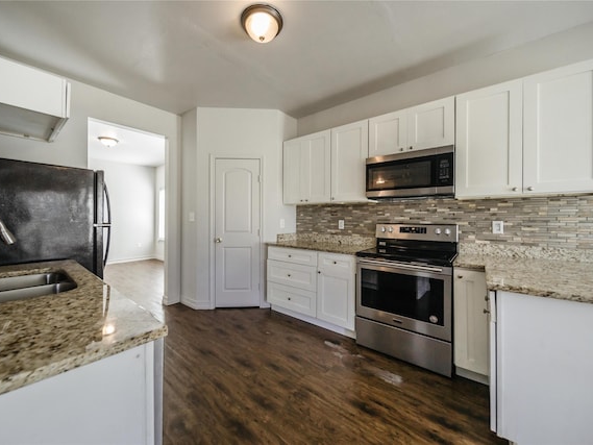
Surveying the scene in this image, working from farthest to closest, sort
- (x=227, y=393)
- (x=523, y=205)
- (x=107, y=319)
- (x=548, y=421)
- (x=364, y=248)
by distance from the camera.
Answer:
(x=364, y=248), (x=523, y=205), (x=227, y=393), (x=548, y=421), (x=107, y=319)

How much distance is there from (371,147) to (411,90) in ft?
2.42

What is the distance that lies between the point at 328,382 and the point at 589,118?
2428mm

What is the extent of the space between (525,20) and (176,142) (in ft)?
12.0

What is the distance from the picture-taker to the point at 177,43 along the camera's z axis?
78.6 inches

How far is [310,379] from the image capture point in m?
1.88

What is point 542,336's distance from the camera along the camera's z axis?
1.27 meters

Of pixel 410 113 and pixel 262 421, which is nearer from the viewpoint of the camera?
pixel 262 421

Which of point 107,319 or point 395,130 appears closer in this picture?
point 107,319

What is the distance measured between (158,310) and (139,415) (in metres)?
2.91

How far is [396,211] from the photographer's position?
2717mm

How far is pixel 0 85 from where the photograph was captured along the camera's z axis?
124 centimetres

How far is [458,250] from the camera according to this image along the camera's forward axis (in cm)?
234

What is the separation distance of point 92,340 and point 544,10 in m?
3.03

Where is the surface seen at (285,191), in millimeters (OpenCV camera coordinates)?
(-162, -419, 3402)

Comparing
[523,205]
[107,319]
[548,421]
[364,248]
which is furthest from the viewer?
[364,248]

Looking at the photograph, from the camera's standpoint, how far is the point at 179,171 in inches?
138

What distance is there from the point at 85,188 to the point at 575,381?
3.12 m

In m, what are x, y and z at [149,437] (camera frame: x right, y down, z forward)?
(-0.43, 0.63, 0.73)

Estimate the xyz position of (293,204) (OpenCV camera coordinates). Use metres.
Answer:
(-0.05, -0.24, 3.47)

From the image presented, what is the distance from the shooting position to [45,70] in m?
2.29

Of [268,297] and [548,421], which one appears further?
[268,297]

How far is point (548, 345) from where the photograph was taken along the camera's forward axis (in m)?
1.26
